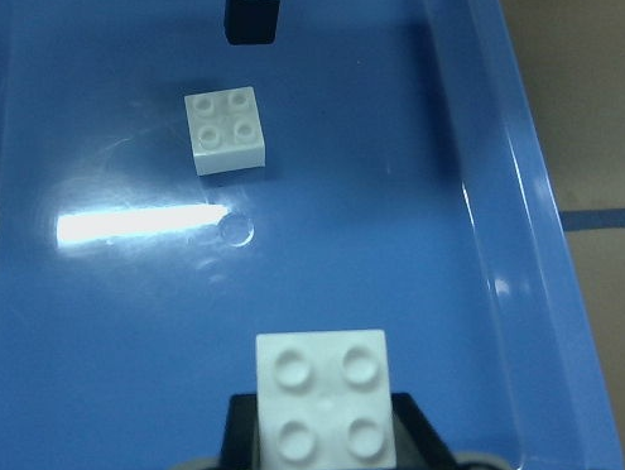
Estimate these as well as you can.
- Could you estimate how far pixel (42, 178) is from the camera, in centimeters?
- Approximately 26.2 cm
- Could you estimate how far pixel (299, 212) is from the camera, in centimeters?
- Approximately 26.6 cm
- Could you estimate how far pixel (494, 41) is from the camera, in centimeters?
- Approximately 27.2 cm
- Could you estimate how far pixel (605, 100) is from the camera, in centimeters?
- Approximately 30.2 cm
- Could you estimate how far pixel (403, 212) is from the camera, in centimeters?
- Approximately 27.0 cm
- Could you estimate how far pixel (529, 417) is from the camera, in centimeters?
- Approximately 23.8 cm
